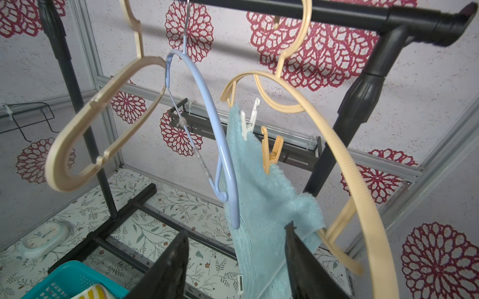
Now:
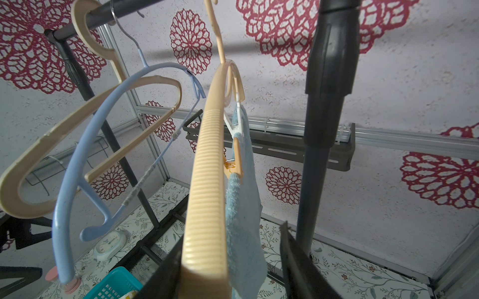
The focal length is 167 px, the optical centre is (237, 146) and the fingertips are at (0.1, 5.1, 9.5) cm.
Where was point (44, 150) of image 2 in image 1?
[91, 115]
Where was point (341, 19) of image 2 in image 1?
[376, 81]
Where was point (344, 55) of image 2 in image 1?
[373, 101]
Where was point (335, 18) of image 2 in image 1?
[373, 79]
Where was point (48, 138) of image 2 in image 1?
[96, 104]
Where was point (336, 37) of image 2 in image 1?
[371, 90]
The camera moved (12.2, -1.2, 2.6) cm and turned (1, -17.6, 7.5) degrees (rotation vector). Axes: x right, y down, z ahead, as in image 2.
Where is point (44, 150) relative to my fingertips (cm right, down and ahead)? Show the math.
Same point in image 1: (91, 115)
Lens distortion: small
Corrected for the turn = (91, 115) rotated by (-1, 17.6, -7.5) degrees = (162, 136)
Disparity in x = 162 − 44 = 118 px
Pixels from centre = 162 − 237 = -75 px
Depth = (focal length × move right − pixels from centre × move ahead) ÷ disparity = (167 × 12.2 − (-75) × 2.6) ÷ 118 = (2037.4 − (-195)) ÷ 118 = 2232.4 ÷ 118 = 18.9 cm
Right of the camera = (x − centre x) × depth ÷ focal length = (44 − 237) × 18.9 ÷ 167 = -21.8 cm
Down from the camera = (y − centre y) × depth ÷ focal length = (150 − 146) × 18.9 ÷ 167 = 0.5 cm
From the fingertips = (right, down, depth) − fingertips = (-21.8, 0.5, 18.9) − (0.1, 5.1, 9.5) = (-21.9, -4.6, 9.4) cm
Between the fingers? no
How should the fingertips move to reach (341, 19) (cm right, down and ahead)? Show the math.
Same point in image 1: (376, 81)
Lens distortion: small
Corrected for the turn = (376, 81) rotated by (-1, 17.6, -7.5) degrees = (479, 30)
Disparity in x = 479 − 341 = 138 px
Pixels from centre = 479 − 237 = 242 px
Depth = (focal length × move right − pixels from centre × move ahead) ÷ disparity = (167 × 12.2 − 242 × 2.6) ÷ 138 = (2037.4 − 629.2) ÷ 138 = 1408.2 ÷ 138 = 10.2 cm
Right of the camera ≈ 6.4 cm
Down from the camera ≈ -7.2 cm
From the fingertips = (right, down, depth) − fingertips = (6.4, -7.2, 10.2) − (0.1, 5.1, 9.5) = (6.3, -12.3, 0.7) cm
Between the fingers? no
